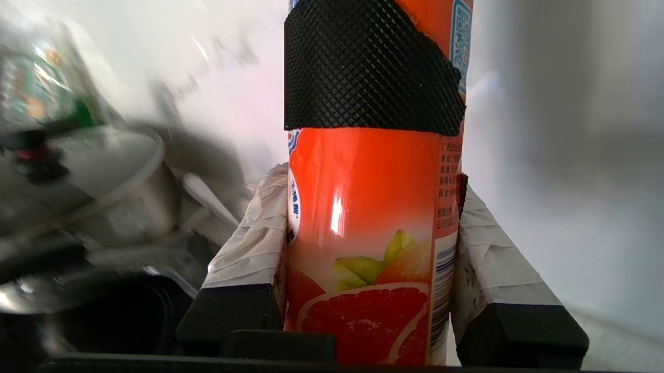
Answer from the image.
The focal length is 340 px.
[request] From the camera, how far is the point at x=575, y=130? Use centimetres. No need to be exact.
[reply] 22 cm
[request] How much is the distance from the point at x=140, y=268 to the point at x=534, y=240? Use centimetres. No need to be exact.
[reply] 33 cm
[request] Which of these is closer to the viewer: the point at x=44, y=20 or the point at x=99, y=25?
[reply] the point at x=99, y=25
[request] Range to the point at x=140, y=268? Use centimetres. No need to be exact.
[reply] 28 cm
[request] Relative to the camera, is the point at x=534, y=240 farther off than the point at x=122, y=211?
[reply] no
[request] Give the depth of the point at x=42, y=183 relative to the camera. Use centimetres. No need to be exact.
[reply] 37 cm
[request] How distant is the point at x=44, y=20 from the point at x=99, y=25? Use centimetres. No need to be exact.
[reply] 16 cm
